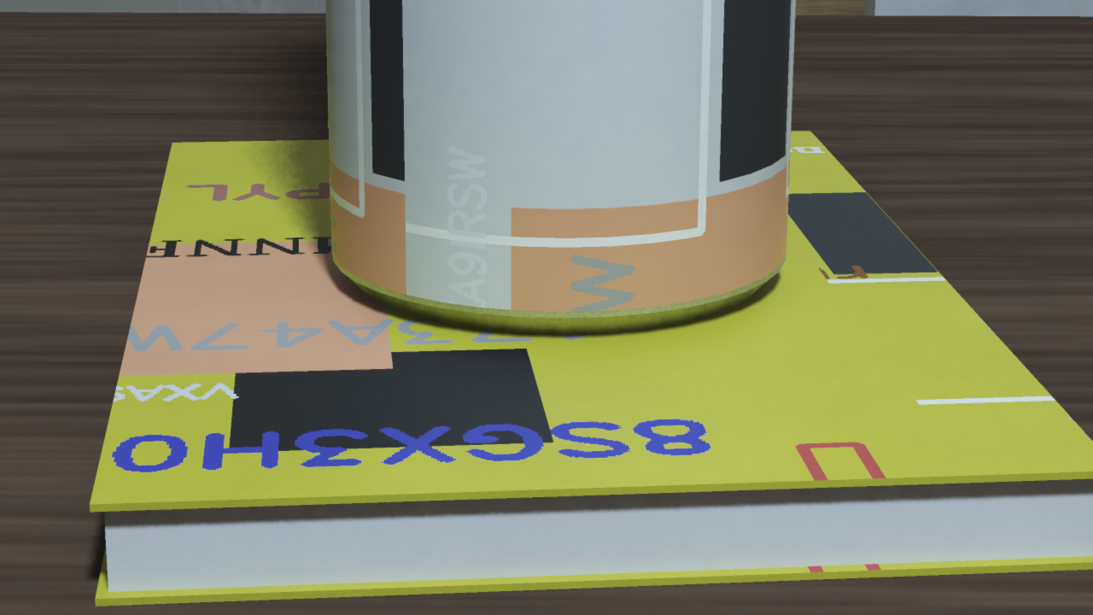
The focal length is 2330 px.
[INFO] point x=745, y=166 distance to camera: 352 mm
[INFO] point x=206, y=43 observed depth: 637 mm
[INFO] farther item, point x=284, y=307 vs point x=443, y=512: point x=284, y=307
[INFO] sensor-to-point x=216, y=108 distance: 561 mm
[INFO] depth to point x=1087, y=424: 355 mm
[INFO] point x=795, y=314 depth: 361 mm
